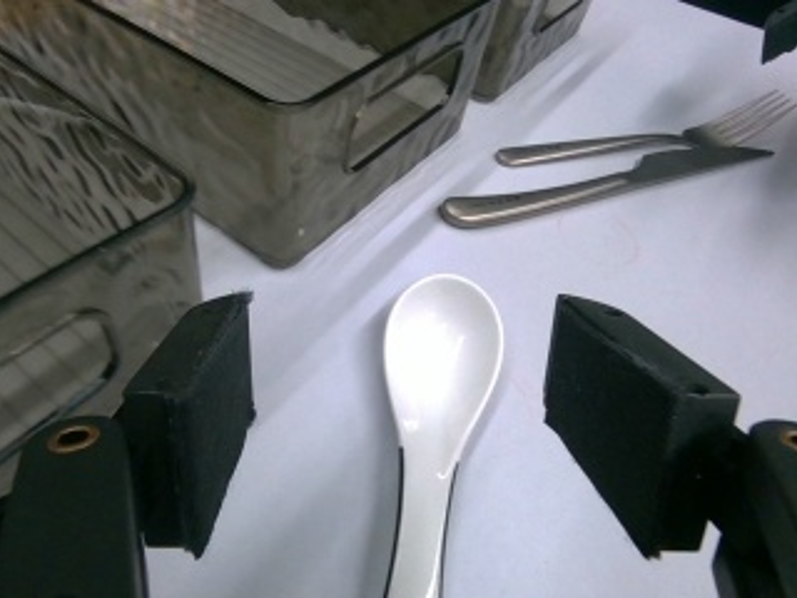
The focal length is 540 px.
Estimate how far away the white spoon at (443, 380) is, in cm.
19.7
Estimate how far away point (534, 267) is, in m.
0.24
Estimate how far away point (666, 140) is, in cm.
31.9
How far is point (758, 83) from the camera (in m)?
0.38
